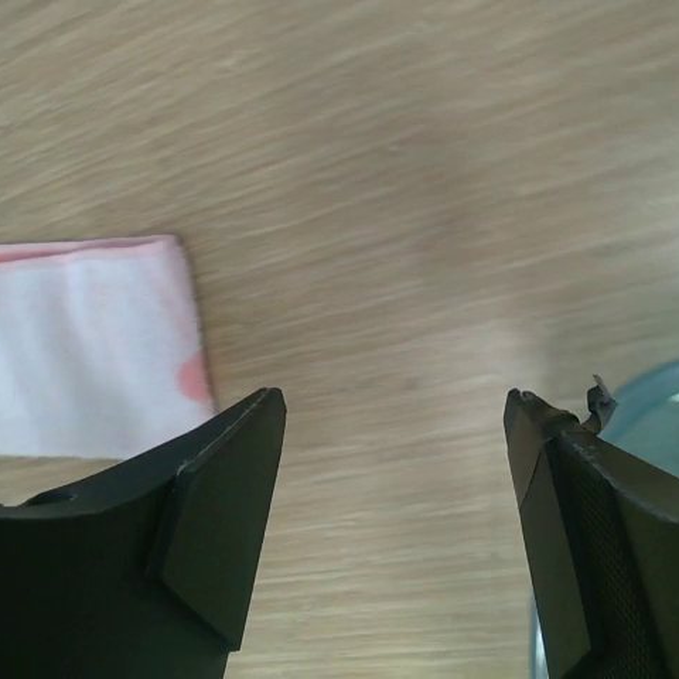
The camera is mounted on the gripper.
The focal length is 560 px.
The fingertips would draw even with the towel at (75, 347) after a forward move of 13 centimeters.
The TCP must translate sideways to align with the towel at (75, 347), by 20 centimeters to the left.
